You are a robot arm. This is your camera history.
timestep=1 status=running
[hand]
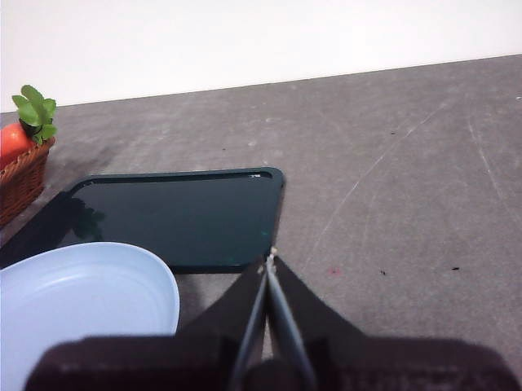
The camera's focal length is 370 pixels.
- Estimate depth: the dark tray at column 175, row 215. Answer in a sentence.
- The camera is 379 millimeters from the dark tray at column 175, row 215.
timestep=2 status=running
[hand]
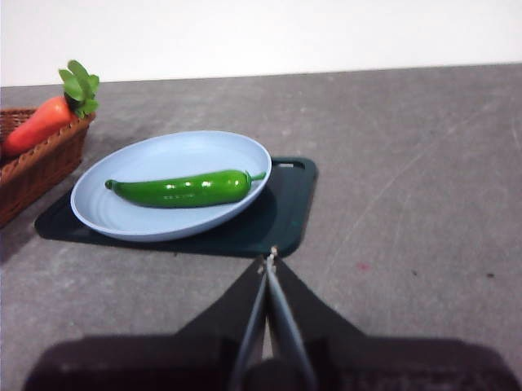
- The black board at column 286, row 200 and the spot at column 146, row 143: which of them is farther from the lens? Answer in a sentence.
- The farther one is the spot at column 146, row 143.
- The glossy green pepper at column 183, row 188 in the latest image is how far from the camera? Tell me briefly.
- Roughly 349 millimeters.
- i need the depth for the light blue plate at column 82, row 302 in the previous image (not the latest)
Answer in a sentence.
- Its depth is about 300 millimeters.
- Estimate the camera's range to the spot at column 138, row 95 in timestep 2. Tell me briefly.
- Approximately 707 millimeters.
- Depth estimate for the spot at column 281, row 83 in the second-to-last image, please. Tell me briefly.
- Depth: 721 millimeters.
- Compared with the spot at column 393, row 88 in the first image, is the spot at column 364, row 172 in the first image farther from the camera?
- No
